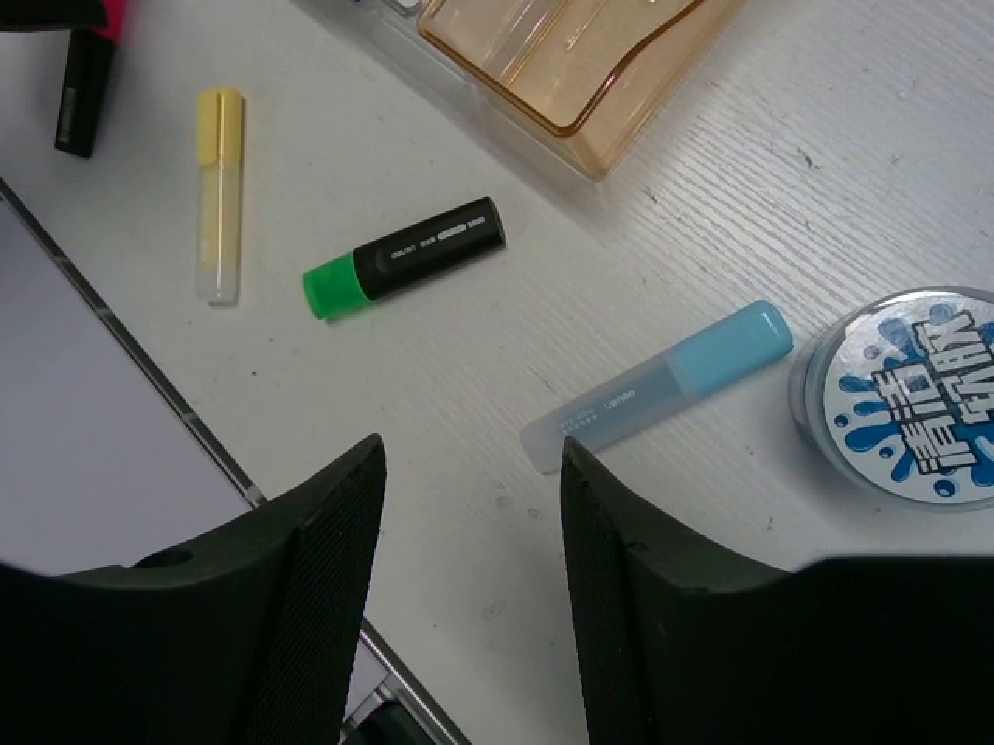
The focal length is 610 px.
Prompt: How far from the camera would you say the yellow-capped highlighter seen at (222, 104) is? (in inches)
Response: 12.9 inches

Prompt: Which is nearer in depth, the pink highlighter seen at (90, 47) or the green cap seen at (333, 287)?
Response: the green cap

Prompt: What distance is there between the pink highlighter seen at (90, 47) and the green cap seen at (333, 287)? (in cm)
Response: 23.5 centimeters

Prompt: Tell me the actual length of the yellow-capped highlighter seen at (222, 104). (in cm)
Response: 11.6 centimeters

